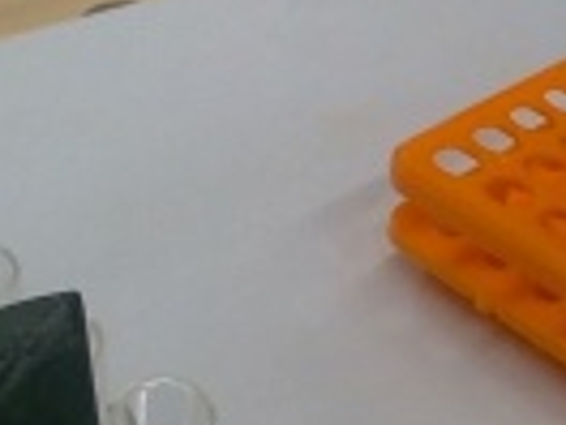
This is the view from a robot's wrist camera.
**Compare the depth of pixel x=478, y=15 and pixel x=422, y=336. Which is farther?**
Pixel x=478, y=15

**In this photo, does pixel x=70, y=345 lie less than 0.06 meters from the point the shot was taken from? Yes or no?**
No

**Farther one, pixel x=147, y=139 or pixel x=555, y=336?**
Pixel x=147, y=139

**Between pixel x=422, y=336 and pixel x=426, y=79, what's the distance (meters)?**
0.18 meters

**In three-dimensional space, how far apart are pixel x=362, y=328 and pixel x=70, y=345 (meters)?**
0.24 meters

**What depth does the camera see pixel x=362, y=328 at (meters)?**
0.32 meters

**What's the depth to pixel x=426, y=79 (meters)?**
0.45 meters

